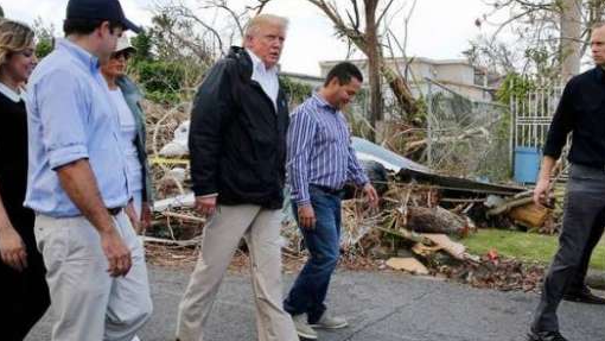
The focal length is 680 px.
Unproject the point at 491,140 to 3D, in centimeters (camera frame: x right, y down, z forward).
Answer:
(363, -57, 1300)

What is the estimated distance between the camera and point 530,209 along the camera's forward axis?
8.60 metres

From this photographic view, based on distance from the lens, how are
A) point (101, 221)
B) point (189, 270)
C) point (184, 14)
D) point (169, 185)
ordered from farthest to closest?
1. point (184, 14)
2. point (169, 185)
3. point (189, 270)
4. point (101, 221)

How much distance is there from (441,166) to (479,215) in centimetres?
214

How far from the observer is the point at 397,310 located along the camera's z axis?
17.7 feet

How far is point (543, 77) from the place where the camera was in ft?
48.6

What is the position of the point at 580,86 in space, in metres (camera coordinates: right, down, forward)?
(1.85, -0.56, 4.49)

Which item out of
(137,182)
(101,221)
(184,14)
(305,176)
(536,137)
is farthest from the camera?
(184,14)

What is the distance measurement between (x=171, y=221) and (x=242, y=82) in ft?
13.6

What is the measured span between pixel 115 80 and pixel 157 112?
22.9 feet

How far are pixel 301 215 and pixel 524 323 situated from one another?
1989 mm

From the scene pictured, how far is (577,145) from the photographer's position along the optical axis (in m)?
4.49

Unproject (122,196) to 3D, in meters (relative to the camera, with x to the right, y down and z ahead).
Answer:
(-0.74, 0.11, 2.79)

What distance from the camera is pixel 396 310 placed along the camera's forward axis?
5.38 m

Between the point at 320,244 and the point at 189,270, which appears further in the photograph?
the point at 189,270

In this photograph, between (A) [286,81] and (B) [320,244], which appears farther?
(A) [286,81]

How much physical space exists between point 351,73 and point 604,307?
9.50ft

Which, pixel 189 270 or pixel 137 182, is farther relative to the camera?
pixel 189 270

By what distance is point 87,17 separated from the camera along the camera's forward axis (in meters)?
2.68

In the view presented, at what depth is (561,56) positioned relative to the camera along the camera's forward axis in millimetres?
15139

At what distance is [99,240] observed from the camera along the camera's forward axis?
8.70 feet

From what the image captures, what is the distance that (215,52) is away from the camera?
14995 mm

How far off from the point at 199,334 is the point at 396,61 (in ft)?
33.1
